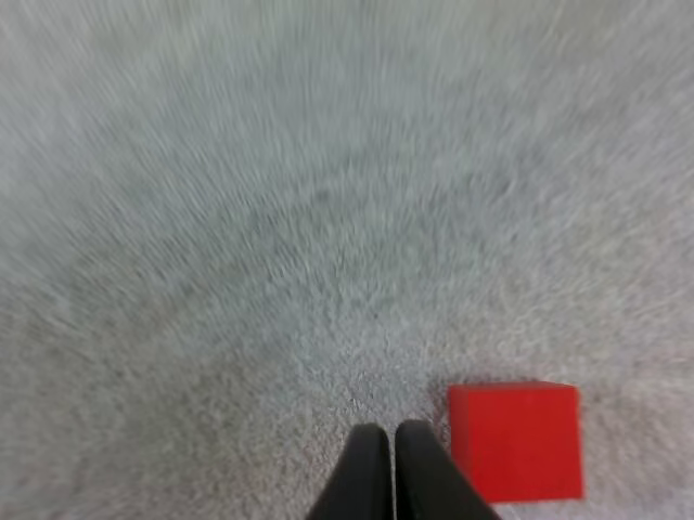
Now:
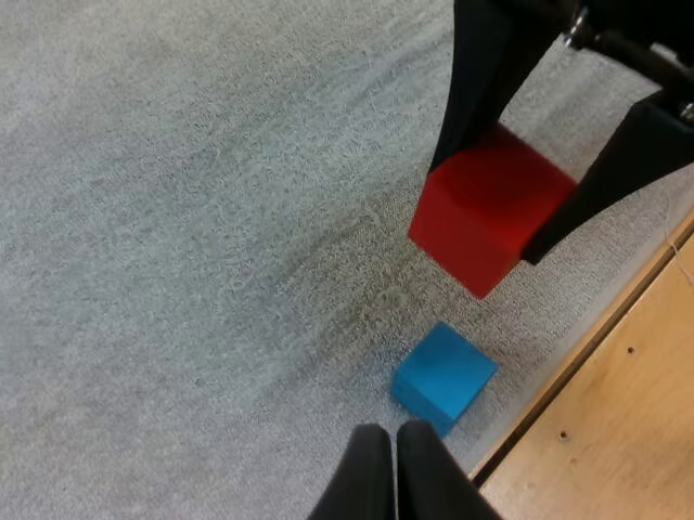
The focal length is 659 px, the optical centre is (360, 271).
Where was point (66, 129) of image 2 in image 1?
[276, 92]
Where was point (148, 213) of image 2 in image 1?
[390, 270]
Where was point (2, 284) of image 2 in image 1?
[173, 351]
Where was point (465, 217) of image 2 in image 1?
out of view
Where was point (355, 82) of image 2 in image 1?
out of view
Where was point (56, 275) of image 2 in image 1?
[252, 351]
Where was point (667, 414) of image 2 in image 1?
out of view
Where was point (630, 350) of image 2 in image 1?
out of view
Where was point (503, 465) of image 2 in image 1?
out of view
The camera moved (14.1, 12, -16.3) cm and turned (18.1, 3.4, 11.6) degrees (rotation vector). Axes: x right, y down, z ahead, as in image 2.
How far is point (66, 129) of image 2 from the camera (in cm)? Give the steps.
Match in image 1: (276, 92)
Lens distortion: small
Corrected for the turn = (276, 92) rotated by (-18.1, -3.4, -11.6) degrees = (226, 326)
Parallax in y = 326 − 129 = 197 px
Pixels from centre = 326 − 271 = 55 px
Depth = (focal length × move down − pixels from centre × move ahead) ÷ parallax = (659 × 12 − 55 × (-16.3)) ÷ 197 = (7908 − (-896.5)) ÷ 197 = 8804.5 ÷ 197 = 44.7 cm
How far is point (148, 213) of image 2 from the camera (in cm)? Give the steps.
Match in image 1: (390, 270)
Lens distortion: small
Corrected for the turn = (390, 270) rotated by (-18.1, -3.4, -11.6) degrees = (372, 481)
Parallax in y = 481 − 213 = 268 px
Pixels from centre = 481 − 271 = 210 px
Depth = (focal length × move down − pixels from centre × move ahead) ÷ parallax = (659 × 12 − 210 × (-16.3)) ÷ 268 = (7908 − (-3423)) ÷ 268 = 11331 ÷ 268 = 42.3 cm
